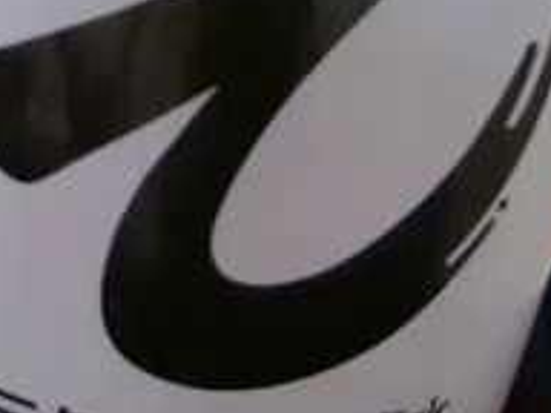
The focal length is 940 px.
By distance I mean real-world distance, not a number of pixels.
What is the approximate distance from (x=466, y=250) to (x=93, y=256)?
0.090ft

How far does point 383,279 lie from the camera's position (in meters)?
0.070

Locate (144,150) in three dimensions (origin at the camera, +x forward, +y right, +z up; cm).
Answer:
(6.2, -0.9, 0.4)

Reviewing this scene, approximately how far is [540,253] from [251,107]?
31mm

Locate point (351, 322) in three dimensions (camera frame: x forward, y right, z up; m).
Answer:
(0.071, 0.005, -0.009)

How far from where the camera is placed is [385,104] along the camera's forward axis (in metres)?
0.063

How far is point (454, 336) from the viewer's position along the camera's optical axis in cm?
7.7

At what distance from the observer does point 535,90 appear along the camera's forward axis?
0.221 feet

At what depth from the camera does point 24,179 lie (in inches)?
2.49

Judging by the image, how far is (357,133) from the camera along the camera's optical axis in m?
0.063

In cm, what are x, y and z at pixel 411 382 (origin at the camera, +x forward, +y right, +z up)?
(7.6, 1.1, -1.4)

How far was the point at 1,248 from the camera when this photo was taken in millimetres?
67

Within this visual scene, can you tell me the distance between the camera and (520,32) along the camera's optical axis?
6.4cm

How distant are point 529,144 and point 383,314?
16 millimetres

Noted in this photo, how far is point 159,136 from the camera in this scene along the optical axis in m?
0.061
